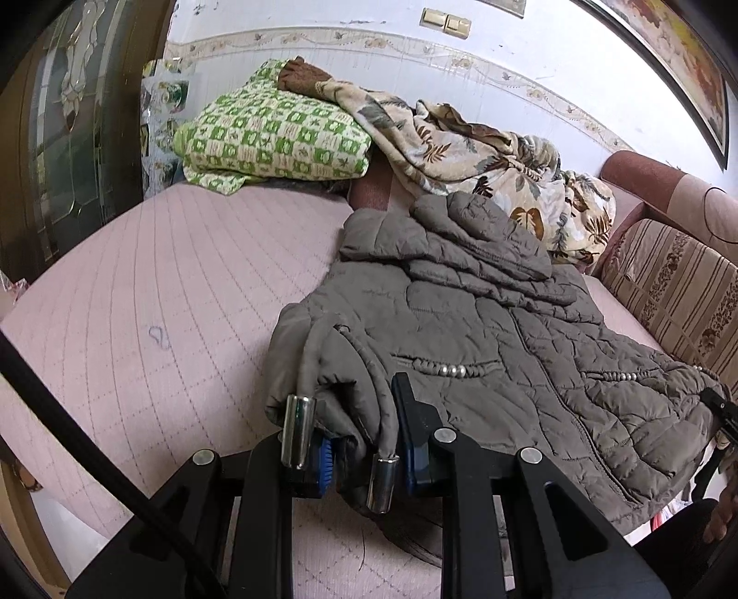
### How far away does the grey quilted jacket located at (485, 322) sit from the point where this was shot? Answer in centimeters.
32.0 centimeters.

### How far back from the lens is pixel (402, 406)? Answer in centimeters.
9.4 centimeters.

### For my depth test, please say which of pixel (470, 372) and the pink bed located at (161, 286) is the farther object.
The pink bed located at (161, 286).

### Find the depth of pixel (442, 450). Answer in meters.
0.071 meters.

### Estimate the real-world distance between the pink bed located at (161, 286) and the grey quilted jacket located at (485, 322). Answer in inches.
16.0 inches.

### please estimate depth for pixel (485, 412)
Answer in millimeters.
204 millimeters.

